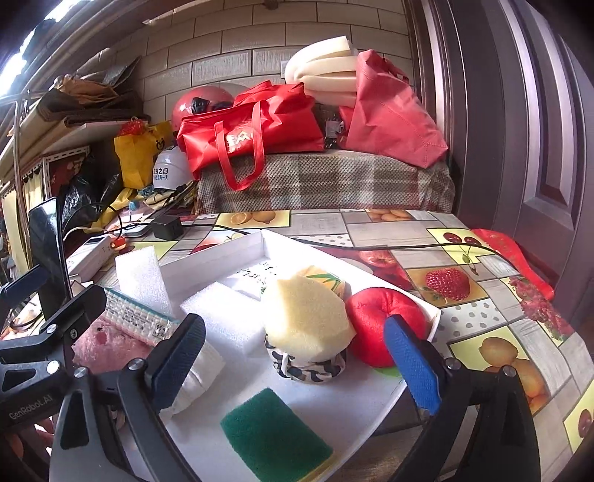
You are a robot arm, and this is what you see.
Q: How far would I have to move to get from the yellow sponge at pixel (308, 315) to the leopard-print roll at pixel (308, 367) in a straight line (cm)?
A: 3.8
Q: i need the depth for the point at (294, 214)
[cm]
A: 47.7
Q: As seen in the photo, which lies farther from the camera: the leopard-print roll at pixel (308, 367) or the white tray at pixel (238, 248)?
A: white tray
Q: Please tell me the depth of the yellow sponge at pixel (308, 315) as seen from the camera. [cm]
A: 13.5
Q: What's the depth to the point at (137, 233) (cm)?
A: 42.0
